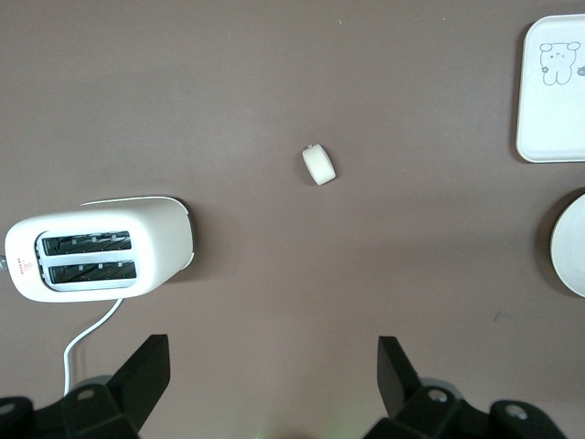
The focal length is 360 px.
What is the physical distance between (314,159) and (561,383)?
615 mm

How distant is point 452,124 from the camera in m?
0.583

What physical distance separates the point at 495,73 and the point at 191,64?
497mm

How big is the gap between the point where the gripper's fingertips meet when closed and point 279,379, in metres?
0.566

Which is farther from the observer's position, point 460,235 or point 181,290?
point 181,290

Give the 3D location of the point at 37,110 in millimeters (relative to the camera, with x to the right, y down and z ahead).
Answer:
(-451, -198, 613)

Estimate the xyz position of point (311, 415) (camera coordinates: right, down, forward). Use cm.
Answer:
(3.1, 37.5, 68.8)

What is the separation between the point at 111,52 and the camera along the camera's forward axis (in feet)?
1.936

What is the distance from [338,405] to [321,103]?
56.0 cm

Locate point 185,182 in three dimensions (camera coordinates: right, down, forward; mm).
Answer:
(-194, -72, 622)

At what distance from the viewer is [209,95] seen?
1.950 ft

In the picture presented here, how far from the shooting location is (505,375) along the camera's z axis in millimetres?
653

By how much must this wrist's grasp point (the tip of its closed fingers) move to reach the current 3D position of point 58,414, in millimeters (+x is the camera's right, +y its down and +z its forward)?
(-58, -7, -63)

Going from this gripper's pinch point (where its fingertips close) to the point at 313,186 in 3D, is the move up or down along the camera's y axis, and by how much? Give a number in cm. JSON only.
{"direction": "up", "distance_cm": 12.7}

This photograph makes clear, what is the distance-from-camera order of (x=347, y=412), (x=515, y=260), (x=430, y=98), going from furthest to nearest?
1. (x=347, y=412)
2. (x=515, y=260)
3. (x=430, y=98)

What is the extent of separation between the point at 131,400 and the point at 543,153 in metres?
0.680

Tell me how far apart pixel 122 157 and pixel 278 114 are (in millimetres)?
284

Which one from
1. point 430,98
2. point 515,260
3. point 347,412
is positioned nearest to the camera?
point 430,98

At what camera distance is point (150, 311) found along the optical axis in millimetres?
668

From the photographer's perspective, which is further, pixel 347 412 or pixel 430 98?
pixel 347 412

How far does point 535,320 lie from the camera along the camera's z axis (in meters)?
0.633

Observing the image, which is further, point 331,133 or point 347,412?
point 347,412

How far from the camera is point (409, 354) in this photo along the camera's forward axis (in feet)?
2.152

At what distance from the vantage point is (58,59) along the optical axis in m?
0.596

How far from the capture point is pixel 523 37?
0.555 metres

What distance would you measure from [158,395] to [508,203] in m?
0.631

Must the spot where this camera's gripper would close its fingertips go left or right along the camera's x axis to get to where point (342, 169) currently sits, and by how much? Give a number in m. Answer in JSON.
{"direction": "right", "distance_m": 0.090}
